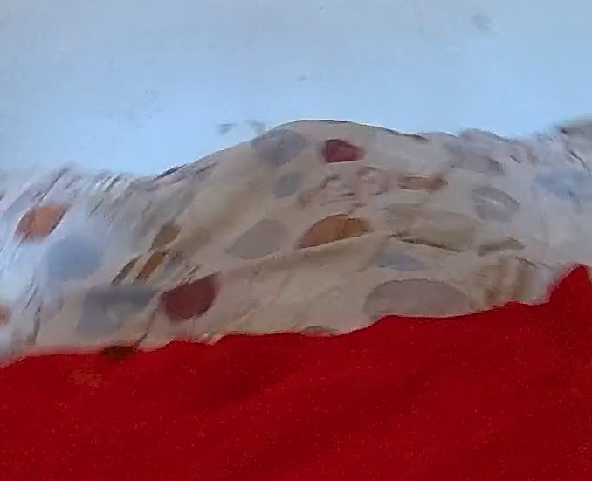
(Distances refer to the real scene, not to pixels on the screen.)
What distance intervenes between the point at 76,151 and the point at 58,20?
0.345 metres

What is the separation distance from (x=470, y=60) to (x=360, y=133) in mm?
748

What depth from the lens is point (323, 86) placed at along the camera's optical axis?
1.392 metres

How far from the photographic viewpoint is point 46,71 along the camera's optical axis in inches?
60.12

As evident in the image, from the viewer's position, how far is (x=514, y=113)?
4.282 feet

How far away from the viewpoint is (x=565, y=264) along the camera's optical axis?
1.387 ft

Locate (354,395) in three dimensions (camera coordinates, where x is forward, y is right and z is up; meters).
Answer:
(0.238, 0.022, -0.057)

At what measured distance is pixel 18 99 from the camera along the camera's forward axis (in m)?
1.560

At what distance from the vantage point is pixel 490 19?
1278 millimetres

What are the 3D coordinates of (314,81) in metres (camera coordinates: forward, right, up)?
(1.392, 0.042, 0.349)

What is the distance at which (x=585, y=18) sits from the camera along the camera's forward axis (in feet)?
4.024

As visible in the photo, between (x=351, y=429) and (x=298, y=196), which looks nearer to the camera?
(x=351, y=429)

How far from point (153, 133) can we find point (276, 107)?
0.300 m

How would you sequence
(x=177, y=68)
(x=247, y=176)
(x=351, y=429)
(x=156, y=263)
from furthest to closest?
(x=177, y=68), (x=247, y=176), (x=156, y=263), (x=351, y=429)

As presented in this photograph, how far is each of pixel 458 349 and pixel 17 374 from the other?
0.737 feet

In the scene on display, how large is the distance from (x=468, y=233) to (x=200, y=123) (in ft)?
3.531

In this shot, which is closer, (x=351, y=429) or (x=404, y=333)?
(x=351, y=429)

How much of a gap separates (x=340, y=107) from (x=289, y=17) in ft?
0.762

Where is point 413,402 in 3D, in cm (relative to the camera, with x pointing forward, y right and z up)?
(23.4, 4.4, -5.9)

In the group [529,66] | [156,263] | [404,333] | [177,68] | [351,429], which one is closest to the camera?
[351,429]

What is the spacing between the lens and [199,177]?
60.5 cm

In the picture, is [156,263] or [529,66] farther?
[529,66]

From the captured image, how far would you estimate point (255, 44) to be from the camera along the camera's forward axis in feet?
4.611
